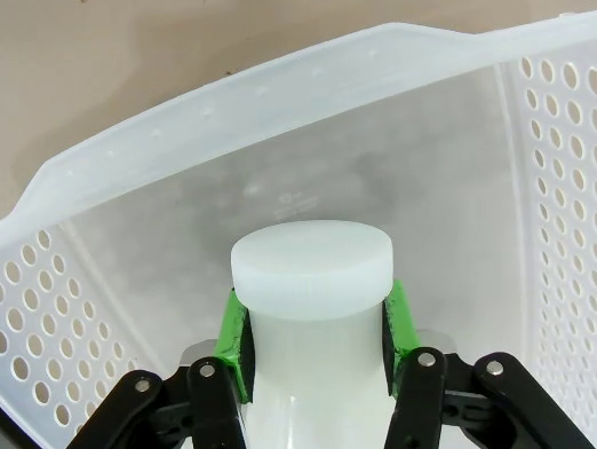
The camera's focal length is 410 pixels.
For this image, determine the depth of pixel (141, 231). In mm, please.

158 millimeters

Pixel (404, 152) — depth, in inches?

5.9 inches

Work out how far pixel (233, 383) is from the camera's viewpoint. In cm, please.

10.5 centimeters

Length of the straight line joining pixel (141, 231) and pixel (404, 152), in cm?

10.7 centimeters

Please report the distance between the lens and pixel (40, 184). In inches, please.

2.9 inches

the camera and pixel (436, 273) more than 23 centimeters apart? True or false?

False

